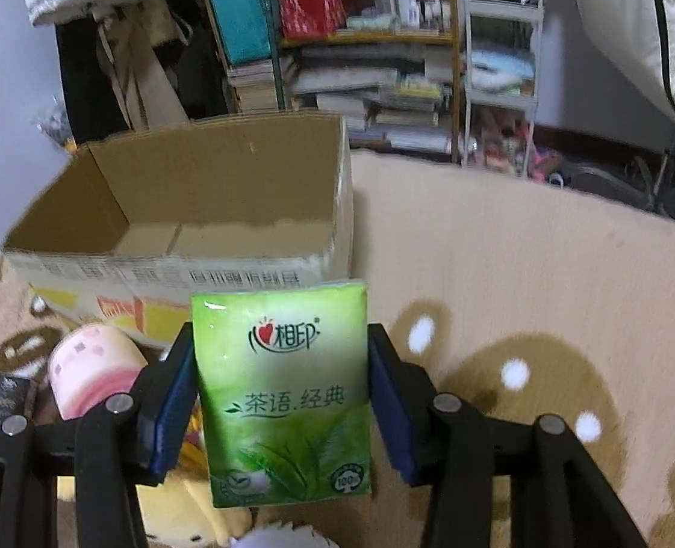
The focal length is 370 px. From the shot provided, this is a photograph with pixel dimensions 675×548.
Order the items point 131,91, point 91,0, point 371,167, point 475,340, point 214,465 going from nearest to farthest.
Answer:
point 214,465, point 475,340, point 371,167, point 91,0, point 131,91

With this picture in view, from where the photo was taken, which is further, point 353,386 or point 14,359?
point 14,359

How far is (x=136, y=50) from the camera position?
2.763 ft

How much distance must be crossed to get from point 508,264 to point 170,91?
1080 millimetres

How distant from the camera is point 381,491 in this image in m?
0.193

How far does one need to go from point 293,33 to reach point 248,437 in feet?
3.332

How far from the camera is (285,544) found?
0.151 m

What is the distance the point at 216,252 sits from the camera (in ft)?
1.062

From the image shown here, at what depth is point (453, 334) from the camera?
0.841ft

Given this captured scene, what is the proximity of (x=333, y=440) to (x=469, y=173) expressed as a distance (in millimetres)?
361

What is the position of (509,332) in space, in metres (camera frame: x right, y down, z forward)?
(0.127, 0.045, 0.251)

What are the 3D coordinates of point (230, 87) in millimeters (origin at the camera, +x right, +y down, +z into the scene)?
(-316, -568, 995)

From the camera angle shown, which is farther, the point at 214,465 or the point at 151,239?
the point at 151,239

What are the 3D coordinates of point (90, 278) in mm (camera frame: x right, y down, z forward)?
(-154, 6, 198)

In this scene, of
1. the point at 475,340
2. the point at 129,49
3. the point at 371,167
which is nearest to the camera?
the point at 475,340

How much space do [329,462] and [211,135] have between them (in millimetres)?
262

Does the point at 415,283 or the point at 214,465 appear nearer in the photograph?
the point at 214,465

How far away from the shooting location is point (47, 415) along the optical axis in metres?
0.225

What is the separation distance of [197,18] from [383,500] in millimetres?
1311

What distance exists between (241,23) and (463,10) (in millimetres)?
576

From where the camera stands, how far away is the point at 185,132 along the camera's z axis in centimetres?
27.1

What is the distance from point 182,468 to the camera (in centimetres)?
15.8

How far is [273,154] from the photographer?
28.3 centimetres
